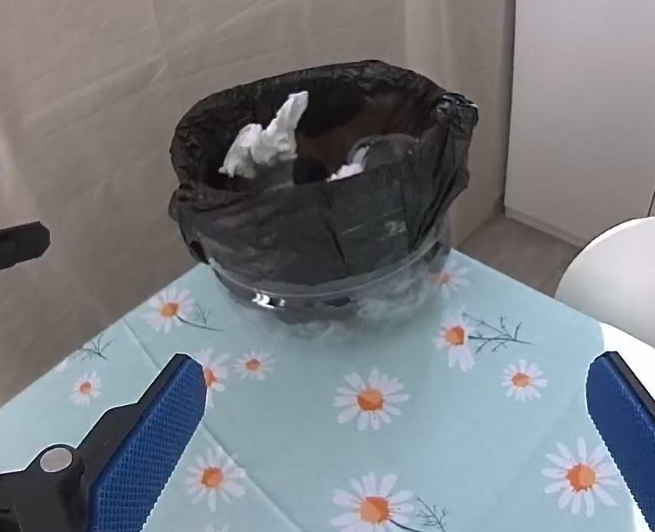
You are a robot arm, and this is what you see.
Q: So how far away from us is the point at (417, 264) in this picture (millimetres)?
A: 376 mm
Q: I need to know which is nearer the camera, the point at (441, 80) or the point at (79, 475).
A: the point at (79, 475)
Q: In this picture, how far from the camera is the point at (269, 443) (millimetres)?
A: 377 mm
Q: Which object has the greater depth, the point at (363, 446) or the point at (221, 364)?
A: the point at (221, 364)
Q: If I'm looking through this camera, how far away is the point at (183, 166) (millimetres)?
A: 371 mm
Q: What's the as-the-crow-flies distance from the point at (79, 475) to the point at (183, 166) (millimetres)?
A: 329 mm
